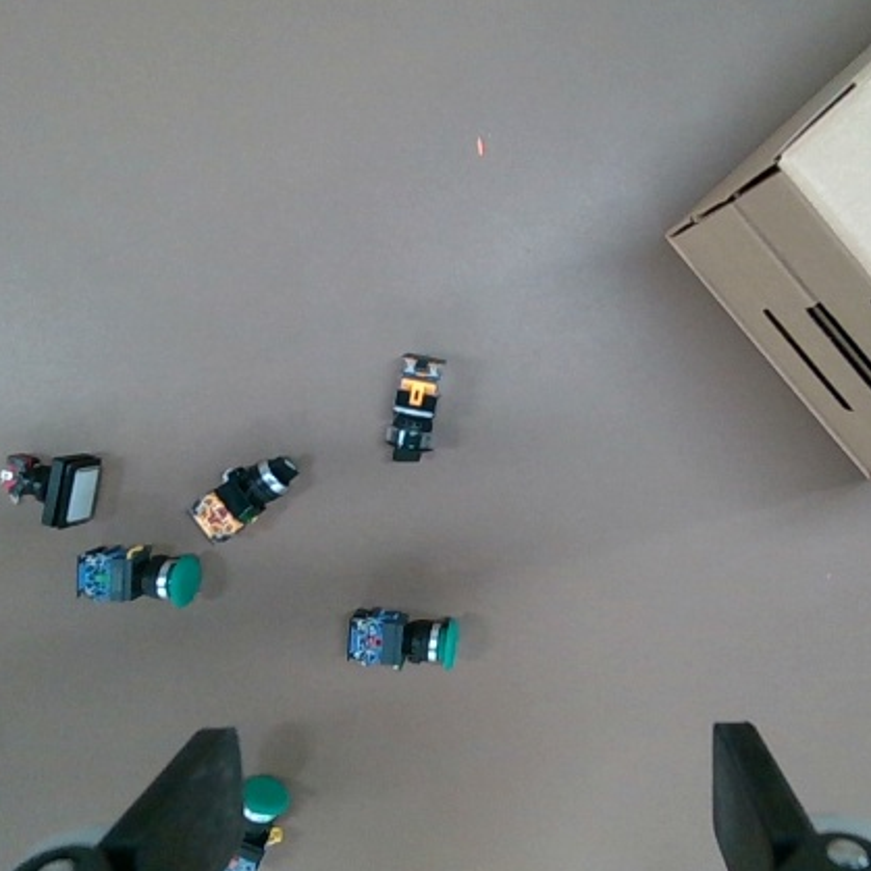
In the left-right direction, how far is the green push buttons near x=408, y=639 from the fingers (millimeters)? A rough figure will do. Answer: Relative to the jaws, the side-to-side position of the green push buttons near x=408, y=639 is 76 mm to the left.
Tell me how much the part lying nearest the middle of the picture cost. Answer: The photo doesn't show what that part cost.
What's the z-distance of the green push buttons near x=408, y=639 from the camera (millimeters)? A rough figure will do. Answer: The green push buttons near x=408, y=639 sits 593 mm from the camera.
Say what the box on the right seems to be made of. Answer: It seems to be made of cardboard.
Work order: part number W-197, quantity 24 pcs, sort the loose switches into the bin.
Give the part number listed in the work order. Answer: W-197
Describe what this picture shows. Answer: Several small electrical push buttons and switches, some with green caps, lie scattered on a plain grey-brown surface, with a box at the right and two dark gripper fingers at the bottom.
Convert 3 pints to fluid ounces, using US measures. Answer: 3 US pints is 48 US fluid ounces.
